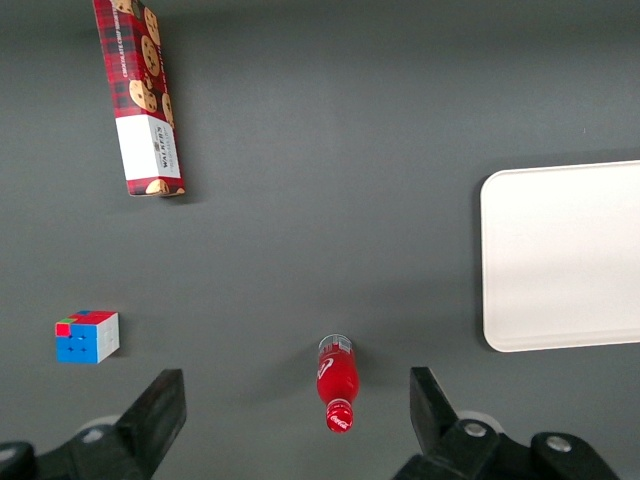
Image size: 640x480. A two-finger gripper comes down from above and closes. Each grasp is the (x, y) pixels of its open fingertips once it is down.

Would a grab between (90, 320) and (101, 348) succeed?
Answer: No

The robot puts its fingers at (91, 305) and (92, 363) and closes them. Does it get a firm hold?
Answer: Yes

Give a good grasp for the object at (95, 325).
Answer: [[84, 308], [107, 360]]

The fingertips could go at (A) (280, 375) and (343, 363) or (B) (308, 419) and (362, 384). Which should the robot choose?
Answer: B

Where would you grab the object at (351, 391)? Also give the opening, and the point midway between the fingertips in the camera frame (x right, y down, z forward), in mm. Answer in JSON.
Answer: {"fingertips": [[315, 386], [367, 414]], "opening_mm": 67, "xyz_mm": [21, 172, 430]}

